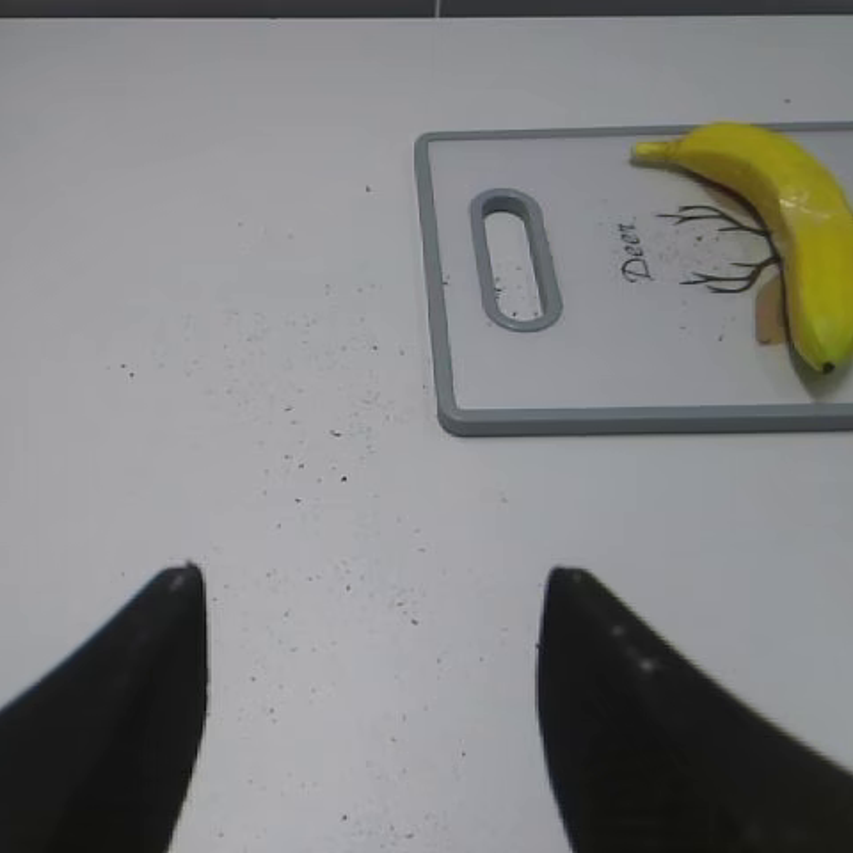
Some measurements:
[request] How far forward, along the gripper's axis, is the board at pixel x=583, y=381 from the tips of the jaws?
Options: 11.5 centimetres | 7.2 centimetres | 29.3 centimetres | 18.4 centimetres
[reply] 29.3 centimetres
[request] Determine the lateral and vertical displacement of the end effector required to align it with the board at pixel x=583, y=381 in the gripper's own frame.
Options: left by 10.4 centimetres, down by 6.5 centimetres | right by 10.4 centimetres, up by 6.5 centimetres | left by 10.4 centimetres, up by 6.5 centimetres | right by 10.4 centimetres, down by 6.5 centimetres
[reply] right by 10.4 centimetres, down by 6.5 centimetres
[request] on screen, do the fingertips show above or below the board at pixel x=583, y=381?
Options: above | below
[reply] below
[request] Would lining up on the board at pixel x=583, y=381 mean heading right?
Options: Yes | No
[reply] Yes
